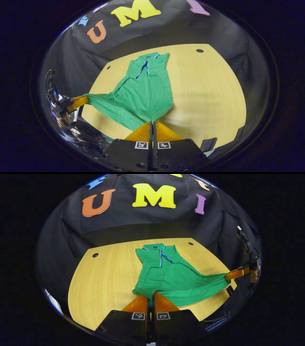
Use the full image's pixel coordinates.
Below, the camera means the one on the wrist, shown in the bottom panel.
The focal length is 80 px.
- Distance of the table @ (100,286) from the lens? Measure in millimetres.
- ~306 mm
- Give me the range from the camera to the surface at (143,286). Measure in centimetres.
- ~31.8 cm
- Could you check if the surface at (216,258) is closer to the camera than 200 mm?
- no
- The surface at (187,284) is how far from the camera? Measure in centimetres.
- ~32.8 cm
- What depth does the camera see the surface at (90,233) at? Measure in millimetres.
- ~430 mm
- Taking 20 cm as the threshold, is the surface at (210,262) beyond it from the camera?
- yes
